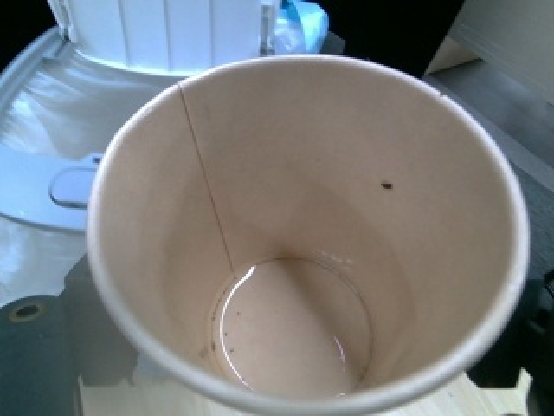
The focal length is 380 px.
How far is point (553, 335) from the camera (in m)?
0.063
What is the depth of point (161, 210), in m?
0.095
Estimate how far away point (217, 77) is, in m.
0.090
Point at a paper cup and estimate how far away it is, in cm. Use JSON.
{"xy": [309, 231], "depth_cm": 15.6}
